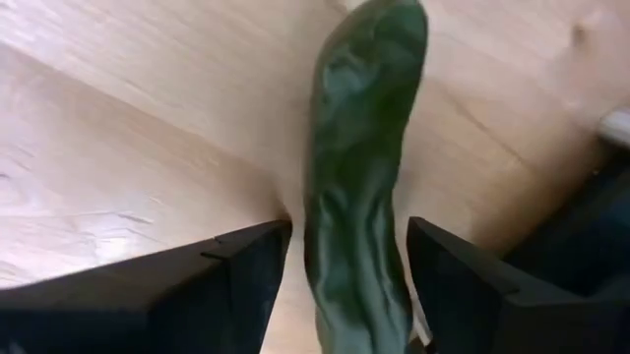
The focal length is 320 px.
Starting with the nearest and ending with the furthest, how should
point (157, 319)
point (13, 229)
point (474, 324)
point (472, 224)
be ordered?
point (157, 319), point (474, 324), point (13, 229), point (472, 224)

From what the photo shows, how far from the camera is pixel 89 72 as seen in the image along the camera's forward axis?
3.02 inches

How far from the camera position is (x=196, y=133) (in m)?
0.09

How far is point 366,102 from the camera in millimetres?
81

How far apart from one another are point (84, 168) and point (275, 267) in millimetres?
59

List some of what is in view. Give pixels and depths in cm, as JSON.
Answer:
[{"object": "light wooden tabletop", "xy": [129, 147], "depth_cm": 8.6}]

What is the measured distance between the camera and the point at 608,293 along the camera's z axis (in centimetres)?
11.1

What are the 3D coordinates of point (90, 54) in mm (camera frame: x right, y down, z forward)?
(-54, -29, 75)

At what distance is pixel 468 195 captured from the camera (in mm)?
109

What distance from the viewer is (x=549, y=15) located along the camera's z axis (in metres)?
0.09

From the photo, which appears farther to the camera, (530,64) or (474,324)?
(530,64)

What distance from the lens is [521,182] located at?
0.11m

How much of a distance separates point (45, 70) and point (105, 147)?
0.85 inches

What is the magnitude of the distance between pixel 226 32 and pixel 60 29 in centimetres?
3.7

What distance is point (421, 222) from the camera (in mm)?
97

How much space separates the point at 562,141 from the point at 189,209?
0.404ft

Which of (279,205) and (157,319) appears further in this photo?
(279,205)

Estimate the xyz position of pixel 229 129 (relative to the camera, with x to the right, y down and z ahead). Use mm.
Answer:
(-24, -13, 88)
